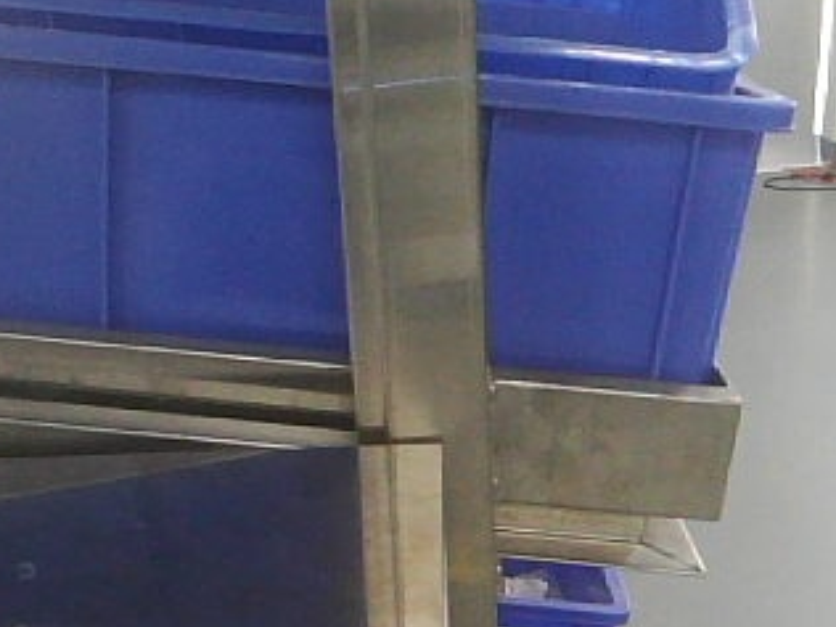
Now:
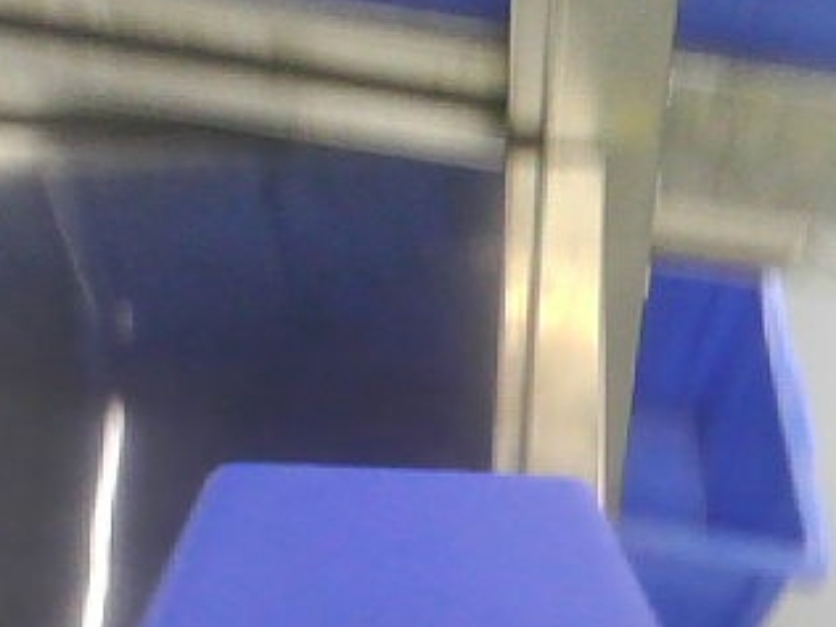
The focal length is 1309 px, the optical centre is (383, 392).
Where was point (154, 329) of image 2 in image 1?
[38, 592]
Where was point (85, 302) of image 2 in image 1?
out of view
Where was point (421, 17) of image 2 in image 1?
[280, 358]
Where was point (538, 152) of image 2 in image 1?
[386, 452]
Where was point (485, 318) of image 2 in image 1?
[344, 564]
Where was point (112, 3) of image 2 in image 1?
[8, 360]
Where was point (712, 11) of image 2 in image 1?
[525, 343]
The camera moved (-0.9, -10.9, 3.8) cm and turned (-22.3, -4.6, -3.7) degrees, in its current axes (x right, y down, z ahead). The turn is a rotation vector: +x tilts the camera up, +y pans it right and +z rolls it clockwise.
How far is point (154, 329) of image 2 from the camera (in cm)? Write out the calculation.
Match in image 1: (38, 592)
Lens distortion: small
Corrected for the turn = (38, 592) rotated by (22.3, 4.6, 3.7) degrees = (148, 56)
Parallax in y = 56 - 329 = -273 px
Pixels from centre = 56 - 392 = -336 px
Depth = (focal length * move down - pixels from centre * move ahead) / parallax = (1309 * (-10.9) - (-336) * 3.8) / (-273) = (-14268.1 - (-1276.8)) / (-273) = -12991.3 / (-273) = 47.6 cm
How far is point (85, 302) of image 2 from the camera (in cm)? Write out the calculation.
Match in image 1: out of view, so can't triangulate
Estimated depth ≈ 48.9 cm
